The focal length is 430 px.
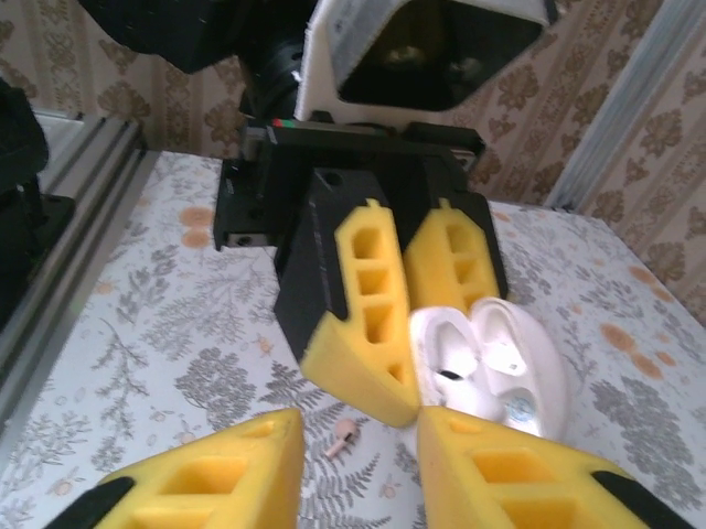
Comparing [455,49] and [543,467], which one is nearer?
[543,467]

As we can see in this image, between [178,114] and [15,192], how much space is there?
13.09 inches

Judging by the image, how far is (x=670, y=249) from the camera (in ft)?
2.006

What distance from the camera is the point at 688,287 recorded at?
0.580 metres

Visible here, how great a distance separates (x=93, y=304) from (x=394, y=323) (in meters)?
0.332

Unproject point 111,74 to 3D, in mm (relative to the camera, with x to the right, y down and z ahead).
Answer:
(-328, -255, 572)

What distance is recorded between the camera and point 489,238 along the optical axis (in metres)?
0.147

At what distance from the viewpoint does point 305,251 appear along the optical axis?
12.8 centimetres

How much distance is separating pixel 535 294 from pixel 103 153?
563mm

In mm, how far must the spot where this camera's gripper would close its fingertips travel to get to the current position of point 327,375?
37

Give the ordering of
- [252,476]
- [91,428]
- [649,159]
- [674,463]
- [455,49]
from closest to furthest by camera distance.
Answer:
1. [252,476]
2. [455,49]
3. [91,428]
4. [674,463]
5. [649,159]

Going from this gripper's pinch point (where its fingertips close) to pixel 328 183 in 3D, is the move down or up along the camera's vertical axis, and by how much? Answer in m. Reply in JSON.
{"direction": "up", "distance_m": 0.061}

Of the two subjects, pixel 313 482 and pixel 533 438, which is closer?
pixel 533 438

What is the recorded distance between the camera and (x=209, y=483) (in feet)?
0.238

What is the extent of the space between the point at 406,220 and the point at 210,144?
1.900 ft

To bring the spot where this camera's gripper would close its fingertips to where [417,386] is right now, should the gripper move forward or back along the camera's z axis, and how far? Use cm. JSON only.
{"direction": "forward", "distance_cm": 2.3}

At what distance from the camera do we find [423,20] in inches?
3.61

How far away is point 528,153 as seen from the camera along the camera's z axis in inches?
29.24

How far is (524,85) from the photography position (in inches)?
26.05

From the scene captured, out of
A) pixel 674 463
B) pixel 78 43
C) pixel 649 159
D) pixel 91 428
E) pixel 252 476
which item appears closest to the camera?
pixel 252 476

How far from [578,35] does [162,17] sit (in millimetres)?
643

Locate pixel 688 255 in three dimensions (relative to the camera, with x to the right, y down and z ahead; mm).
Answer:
(457, -12, 584)

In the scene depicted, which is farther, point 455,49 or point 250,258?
point 250,258

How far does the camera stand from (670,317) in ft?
1.799

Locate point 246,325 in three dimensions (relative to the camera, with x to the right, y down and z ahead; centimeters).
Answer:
(-9.7, 5.4, 38.1)

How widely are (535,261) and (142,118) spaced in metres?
0.587

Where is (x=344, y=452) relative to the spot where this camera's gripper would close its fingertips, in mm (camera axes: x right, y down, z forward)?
(-10, 102, 220)
